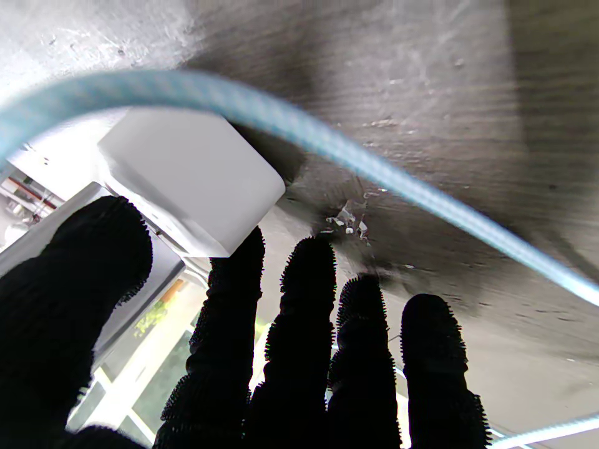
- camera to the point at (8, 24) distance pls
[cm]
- Approximately 12.4 centimeters.
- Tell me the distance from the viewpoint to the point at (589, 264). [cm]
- Approximately 7.1 centimeters.
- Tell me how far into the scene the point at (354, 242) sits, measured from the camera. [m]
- Approximately 0.122 meters.
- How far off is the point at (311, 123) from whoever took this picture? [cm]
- Approximately 8.0 centimeters.
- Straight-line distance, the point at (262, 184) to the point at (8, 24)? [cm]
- Approximately 12.2 centimeters.
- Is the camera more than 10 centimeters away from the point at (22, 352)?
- No.
